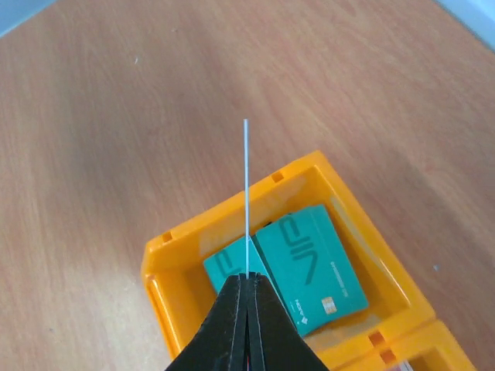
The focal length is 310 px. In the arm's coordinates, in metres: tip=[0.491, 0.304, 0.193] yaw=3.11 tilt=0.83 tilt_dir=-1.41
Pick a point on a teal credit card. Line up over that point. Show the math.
Teal credit card: pixel (303, 254)
Where the gripper would land: (247, 291)
Offset right in the picture ≈ 0.014 m
Offset up in the picture ≈ 0.029 m
Picture right, in the arm's axes = (cos(yaw), sin(yaw)) = (cos(3.11), sin(3.11)) = (-1.000, 0.032)
Picture up, in the arm's axes = (-sin(yaw), cos(yaw)) = (-0.032, -1.000)
Move = offset right × picture right + offset up × picture up = 0.014 × (-1.000, 0.032) + 0.029 × (-0.032, -1.000) = (-0.015, -0.029) m
New position = tip + move = (0.491, 0.304) + (-0.015, -0.029) = (0.476, 0.275) m
Length of the move = √((-0.015)² + (-0.029)²) = 0.033 m
Lined up before moving (within 0.02 m)? 0.033 ≥ 0.02, so no
